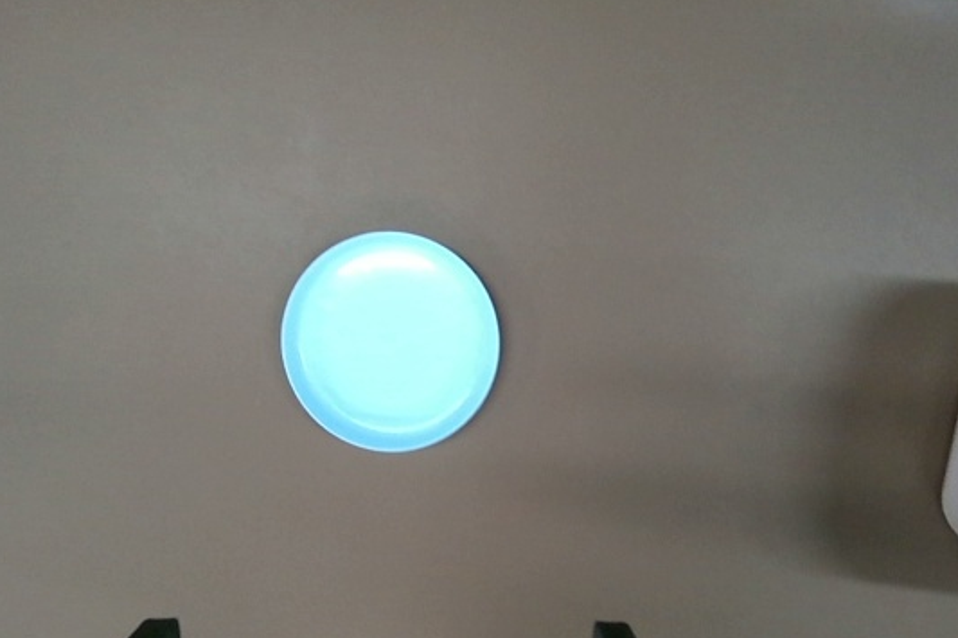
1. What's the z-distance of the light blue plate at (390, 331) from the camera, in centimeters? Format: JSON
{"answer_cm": 60.0}
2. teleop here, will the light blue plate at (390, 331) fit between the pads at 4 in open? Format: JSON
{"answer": false}
